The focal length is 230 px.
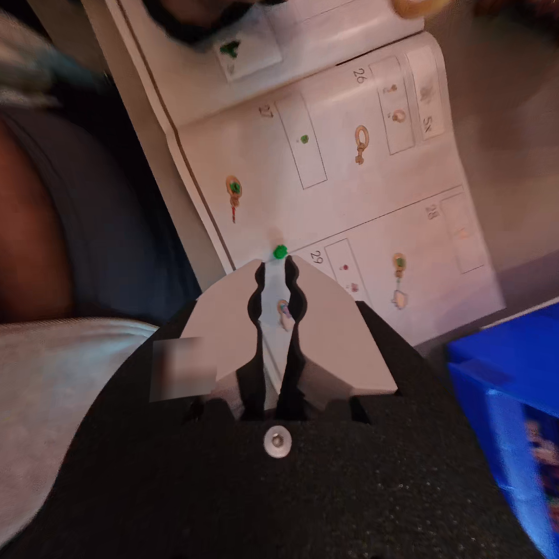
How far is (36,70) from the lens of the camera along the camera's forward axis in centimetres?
20.2

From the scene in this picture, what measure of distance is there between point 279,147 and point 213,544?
0.566 feet

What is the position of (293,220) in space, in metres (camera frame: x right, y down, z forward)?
(0.009, -0.040, 0.158)

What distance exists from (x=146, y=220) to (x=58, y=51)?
0.171 metres

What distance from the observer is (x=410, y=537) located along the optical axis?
1.50 inches

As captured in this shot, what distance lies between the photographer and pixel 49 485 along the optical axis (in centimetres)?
14.9

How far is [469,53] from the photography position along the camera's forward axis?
15.3cm

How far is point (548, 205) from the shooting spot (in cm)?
16.5

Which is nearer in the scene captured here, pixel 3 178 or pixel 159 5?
pixel 159 5

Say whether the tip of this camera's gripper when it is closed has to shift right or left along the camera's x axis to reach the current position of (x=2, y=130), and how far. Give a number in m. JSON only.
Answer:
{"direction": "left", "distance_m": 0.180}

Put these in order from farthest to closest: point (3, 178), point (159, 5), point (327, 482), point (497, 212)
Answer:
1. point (497, 212)
2. point (3, 178)
3. point (159, 5)
4. point (327, 482)

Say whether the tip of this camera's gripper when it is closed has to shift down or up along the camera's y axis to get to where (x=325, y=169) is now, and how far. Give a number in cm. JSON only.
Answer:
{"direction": "up", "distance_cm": 6.3}

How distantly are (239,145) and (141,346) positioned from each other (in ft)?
0.436

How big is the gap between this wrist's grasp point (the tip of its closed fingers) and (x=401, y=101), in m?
0.134

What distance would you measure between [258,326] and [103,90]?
0.308 m

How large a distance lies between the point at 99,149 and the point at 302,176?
18.2 centimetres

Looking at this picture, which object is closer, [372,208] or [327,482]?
[327,482]

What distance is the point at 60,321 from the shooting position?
152 mm

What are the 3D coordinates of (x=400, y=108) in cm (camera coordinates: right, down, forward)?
(7.9, -11.2, 15.4)

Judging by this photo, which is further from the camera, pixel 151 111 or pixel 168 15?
pixel 151 111

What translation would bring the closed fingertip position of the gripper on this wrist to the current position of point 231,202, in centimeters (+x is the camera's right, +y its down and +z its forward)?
(-3.0, -4.0, 1.1)

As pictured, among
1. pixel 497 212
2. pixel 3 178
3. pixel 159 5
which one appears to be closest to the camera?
pixel 159 5

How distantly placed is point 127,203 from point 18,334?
12.1 cm

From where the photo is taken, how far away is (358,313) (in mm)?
88

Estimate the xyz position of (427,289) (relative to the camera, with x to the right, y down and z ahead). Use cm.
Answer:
(10.5, 0.7, 16.7)

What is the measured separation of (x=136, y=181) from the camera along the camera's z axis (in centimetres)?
21.8

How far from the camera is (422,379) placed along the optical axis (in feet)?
0.216
